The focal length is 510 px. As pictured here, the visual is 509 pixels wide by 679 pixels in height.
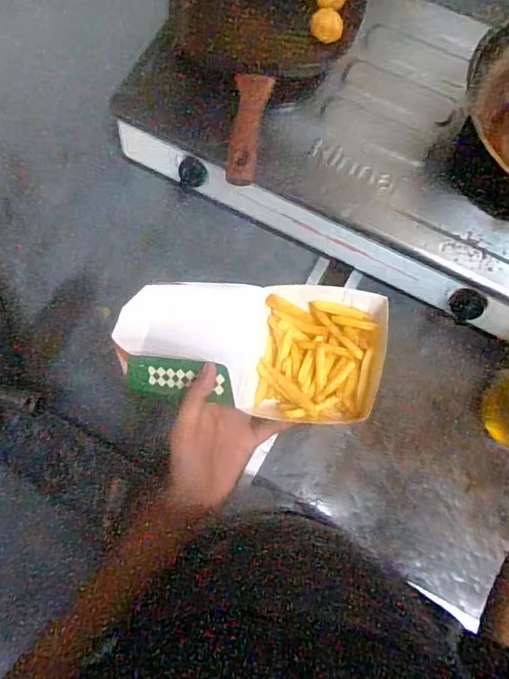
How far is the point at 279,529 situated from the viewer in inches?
26.92

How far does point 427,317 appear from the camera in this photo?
0.707 m

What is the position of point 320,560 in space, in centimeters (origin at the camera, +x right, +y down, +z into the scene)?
(8.7, 29.0, 67.2)

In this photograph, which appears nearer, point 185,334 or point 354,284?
point 185,334

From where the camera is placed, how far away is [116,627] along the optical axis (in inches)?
26.12

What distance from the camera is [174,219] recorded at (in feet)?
2.494

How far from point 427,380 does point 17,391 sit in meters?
0.563

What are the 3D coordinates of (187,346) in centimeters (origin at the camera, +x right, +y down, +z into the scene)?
(-6.5, 0.7, 49.6)

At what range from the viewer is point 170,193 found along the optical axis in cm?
75.2

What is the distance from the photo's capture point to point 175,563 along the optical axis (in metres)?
0.689

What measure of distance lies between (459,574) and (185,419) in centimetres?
45.2

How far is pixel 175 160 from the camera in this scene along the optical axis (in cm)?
73.7

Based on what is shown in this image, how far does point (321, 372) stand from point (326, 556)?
0.344 m

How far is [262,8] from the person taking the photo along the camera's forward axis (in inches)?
27.03

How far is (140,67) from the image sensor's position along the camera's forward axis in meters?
0.715

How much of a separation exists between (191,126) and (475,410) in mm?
556

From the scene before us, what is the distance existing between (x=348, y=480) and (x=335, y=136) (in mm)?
455

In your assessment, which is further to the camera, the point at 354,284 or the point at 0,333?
the point at 354,284

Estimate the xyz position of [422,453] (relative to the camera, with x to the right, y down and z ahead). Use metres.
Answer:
(0.229, 0.155, 0.696)

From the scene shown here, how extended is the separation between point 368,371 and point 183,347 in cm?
17.6

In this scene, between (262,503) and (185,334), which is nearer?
(185,334)
